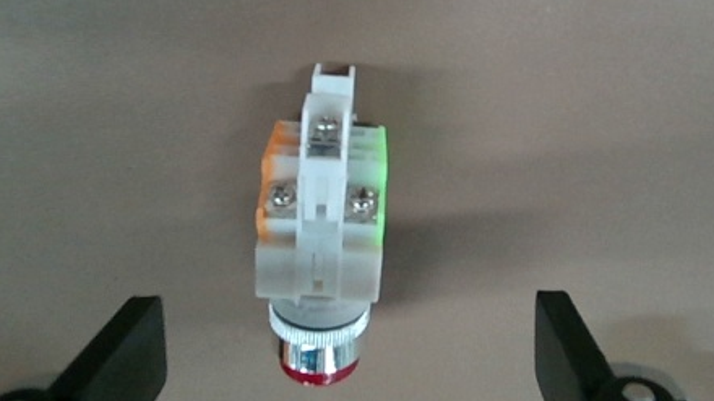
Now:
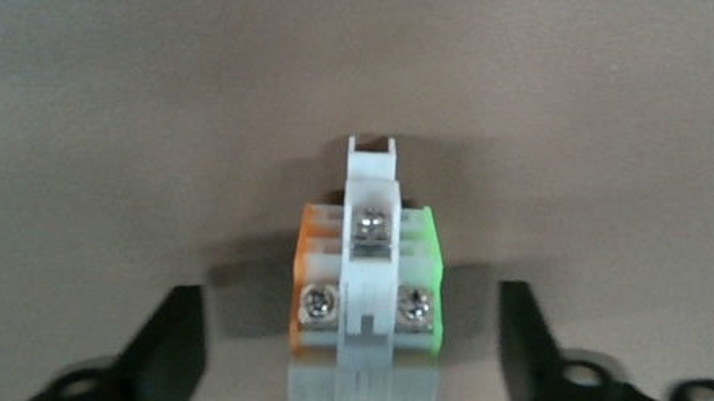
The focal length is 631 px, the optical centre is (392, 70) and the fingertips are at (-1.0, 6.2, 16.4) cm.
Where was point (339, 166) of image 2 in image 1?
[307, 88]
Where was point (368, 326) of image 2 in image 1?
[322, 214]
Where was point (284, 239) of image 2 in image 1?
[259, 152]
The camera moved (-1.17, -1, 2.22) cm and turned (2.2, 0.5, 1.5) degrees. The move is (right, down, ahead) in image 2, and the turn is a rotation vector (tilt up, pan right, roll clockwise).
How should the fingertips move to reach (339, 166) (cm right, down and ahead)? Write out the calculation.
In image 1: (307, 88)
Lens distortion: small
With the camera's turn undone = (307, 88) rotated by (-2.2, -0.5, -1.5) degrees = (302, 115)
Disparity in y = 115 − 166 = -51 px
Pixels from centre = 115 − 70 = 45 px
Depth = (focal length × move down − pixels from centre × move ahead) ÷ disparity = (631 × (-1) − 45 × 2.22) ÷ (-51) = (-631 − 99.9) ÷ (-51) = -730.9 ÷ (-51) = 14.3 cm
Right of the camera = (x − centre x) × depth ÷ focal length = (339 − 392) × 14.3 ÷ 631 = -1.2 cm
Down from the camera = (y − centre y) × depth ÷ focal length = (166 − 70) × 14.3 ÷ 631 = 2.2 cm
Offset = (right, down, depth) − fingertips = (-1.2, 2.2, 14.3) − (-1.0, 6.2, 16.4) = (-0.2, -4.0, -2.1) cm
Would the fingertips close on that exact spot? no
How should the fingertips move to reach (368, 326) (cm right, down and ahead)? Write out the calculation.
In image 1: (322, 214)
Lens distortion: small
With the camera's turn undone = (322, 214) rotated by (-2.2, -0.5, -1.5) degrees = (320, 242)
Disparity in y = 242 − 326 = -84 px
Pixels from centre = 242 − 70 = 172 px
Depth = (focal length × move down − pixels from centre × move ahead) ÷ disparity = (631 × (-1) − 172 × 2.22) ÷ (-84) = (-631 − 381.84) ÷ (-84) = -1012.84 ÷ (-84) = 12.1 cm
Right of the camera = (x − centre x) × depth ÷ focal length = (368 − 392) × 12.1 ÷ 631 = -0.5 cm
Down from the camera = (y − centre y) × depth ÷ focal length = (326 − 70) × 12.1 ÷ 631 = 4.9 cm
Offset = (right, down, depth) − fingertips = (-0.5, 4.9, 12.1) − (-1.0, 6.2, 16.4) = (0.5, -1.3, -4.3) cm
Would the fingertips close on that exact spot? maybe
